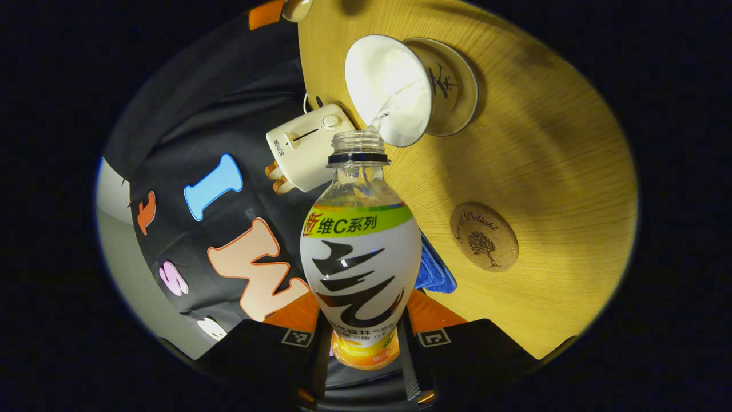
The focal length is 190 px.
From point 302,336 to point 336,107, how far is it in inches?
14.90

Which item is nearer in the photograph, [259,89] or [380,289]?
[380,289]

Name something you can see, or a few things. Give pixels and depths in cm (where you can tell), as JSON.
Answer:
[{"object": "teacup", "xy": [394, 91]}, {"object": "round cork coaster", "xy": [483, 236], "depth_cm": 18.0}, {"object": "water bottle", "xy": [361, 269]}]

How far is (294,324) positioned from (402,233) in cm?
7.7

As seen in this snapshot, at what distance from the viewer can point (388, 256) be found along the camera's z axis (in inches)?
2.71

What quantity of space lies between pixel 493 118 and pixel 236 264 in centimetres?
75.0

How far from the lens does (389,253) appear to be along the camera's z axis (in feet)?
0.227

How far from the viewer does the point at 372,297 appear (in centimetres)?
6.9

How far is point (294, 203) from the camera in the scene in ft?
1.909

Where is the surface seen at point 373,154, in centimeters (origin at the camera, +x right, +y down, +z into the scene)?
(0.3, -2.9, 8.3)

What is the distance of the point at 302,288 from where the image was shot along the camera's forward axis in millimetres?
545

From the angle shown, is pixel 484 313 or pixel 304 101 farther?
pixel 304 101

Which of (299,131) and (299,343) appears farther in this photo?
(299,131)

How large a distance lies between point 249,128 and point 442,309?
0.784 meters

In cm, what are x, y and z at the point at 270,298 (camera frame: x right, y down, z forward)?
(-34.2, 36.0, 51.2)

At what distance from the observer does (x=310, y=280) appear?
7.4 cm

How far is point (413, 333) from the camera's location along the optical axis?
0.222 ft

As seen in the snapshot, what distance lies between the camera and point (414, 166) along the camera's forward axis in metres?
0.242
